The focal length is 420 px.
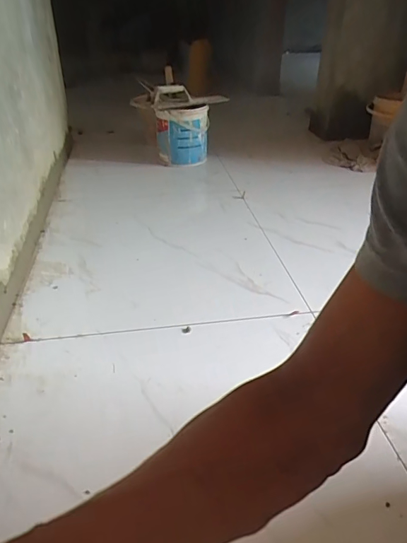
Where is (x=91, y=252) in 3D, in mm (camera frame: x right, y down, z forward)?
(-255, -43, 956)

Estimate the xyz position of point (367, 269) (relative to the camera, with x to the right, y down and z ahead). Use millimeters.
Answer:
(101, -1, 260)

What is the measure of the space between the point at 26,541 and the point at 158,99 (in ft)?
5.130

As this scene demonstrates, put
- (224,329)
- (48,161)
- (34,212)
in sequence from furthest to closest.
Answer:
1. (48,161)
2. (34,212)
3. (224,329)

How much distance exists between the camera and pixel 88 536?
300mm

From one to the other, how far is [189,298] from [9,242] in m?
0.367

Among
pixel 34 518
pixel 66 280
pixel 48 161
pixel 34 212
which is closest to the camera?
pixel 34 518

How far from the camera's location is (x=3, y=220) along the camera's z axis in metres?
0.802

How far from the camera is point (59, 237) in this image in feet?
3.444

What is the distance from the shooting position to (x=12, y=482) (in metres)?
0.510

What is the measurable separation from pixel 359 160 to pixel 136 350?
134.8cm

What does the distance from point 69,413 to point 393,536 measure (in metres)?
0.431

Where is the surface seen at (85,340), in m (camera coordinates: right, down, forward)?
(-0.201, 0.118, 0.717)

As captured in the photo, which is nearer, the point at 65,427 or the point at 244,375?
the point at 65,427

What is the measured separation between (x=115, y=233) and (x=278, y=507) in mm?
795

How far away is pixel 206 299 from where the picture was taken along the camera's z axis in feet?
2.666

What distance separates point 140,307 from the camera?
804mm

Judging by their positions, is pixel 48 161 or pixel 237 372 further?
pixel 48 161

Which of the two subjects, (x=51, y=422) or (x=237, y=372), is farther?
(x=237, y=372)

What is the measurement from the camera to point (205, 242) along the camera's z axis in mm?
1034

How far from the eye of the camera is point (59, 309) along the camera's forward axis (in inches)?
30.94

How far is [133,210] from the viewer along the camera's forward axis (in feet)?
3.802

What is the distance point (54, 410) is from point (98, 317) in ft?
0.674
